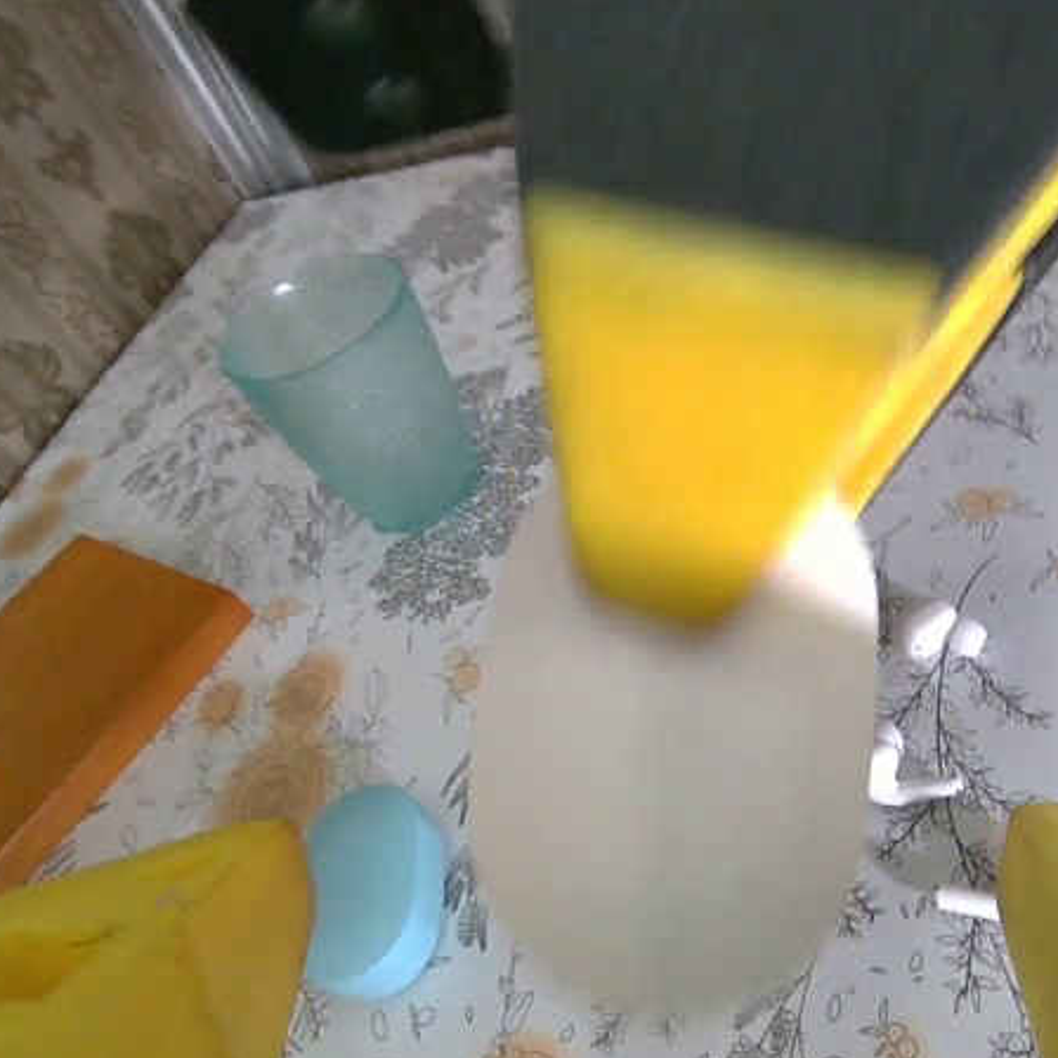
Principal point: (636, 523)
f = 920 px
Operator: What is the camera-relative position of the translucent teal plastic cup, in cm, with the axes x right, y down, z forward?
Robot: (-10.0, -4.6, 33.0)
